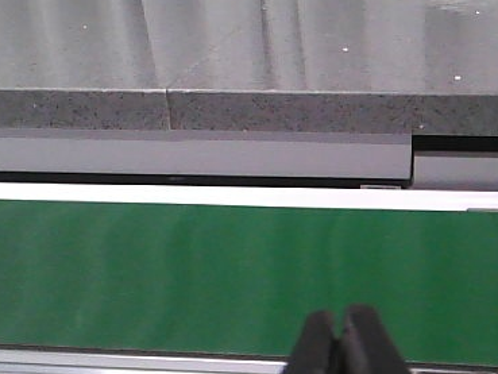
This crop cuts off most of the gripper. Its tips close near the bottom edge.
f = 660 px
To center on the green belt located at (246,274), the arm must translate left.
The fingertips would draw level with the green belt located at (246,274) after a forward move of 22.7 centimetres.
